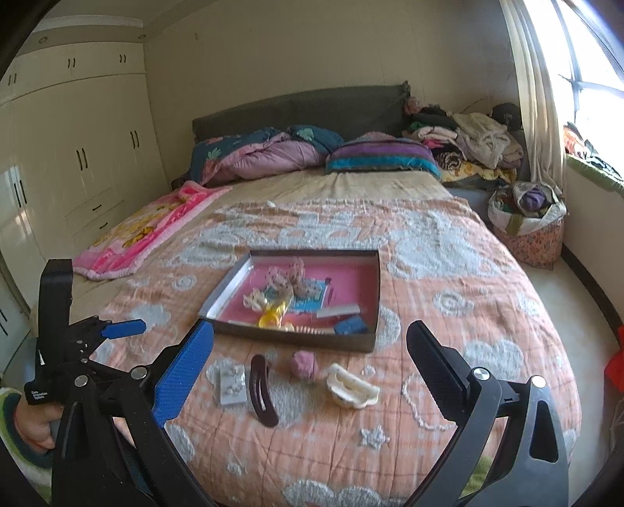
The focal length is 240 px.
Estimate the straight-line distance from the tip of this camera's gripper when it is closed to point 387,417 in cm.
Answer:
21.3

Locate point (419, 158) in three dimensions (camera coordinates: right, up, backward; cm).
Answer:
(59.1, 53.2, -112.8)

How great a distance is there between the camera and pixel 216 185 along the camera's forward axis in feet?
4.81

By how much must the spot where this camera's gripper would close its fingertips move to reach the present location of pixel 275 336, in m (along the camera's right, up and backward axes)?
(-0.053, -0.085, -0.217)

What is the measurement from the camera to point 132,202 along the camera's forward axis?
211.4 centimetres

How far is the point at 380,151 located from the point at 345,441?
1273 millimetres

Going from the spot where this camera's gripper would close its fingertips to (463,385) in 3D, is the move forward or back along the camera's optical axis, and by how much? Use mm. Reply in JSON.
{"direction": "back", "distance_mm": 68}

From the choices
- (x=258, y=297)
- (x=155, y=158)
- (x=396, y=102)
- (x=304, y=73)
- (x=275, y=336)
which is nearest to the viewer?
(x=275, y=336)

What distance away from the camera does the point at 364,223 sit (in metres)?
0.69

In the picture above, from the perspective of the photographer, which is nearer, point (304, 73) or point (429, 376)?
point (429, 376)

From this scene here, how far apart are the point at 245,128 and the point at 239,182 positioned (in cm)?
93.5

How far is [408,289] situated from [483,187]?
4.882 feet

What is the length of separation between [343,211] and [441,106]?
1.87 metres

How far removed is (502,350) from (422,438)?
0.616 ft

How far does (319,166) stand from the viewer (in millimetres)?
1446

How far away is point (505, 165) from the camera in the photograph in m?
1.18

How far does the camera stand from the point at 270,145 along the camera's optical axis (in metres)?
1.40

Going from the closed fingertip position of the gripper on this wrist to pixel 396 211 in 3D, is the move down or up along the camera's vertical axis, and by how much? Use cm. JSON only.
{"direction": "up", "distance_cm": 18.2}

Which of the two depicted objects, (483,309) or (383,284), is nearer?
(483,309)

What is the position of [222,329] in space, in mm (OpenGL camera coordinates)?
(-148, -124, -375)

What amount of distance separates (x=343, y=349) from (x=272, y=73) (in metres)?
2.49

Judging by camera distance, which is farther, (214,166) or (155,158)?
(155,158)

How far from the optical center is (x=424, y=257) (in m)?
0.50

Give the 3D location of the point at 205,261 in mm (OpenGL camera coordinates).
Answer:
(-289, -15, -618)

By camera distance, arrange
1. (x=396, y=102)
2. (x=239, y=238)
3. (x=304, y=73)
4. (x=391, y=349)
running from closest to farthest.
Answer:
(x=391, y=349), (x=239, y=238), (x=396, y=102), (x=304, y=73)

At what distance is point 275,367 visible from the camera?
0.32m

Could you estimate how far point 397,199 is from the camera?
0.78 meters
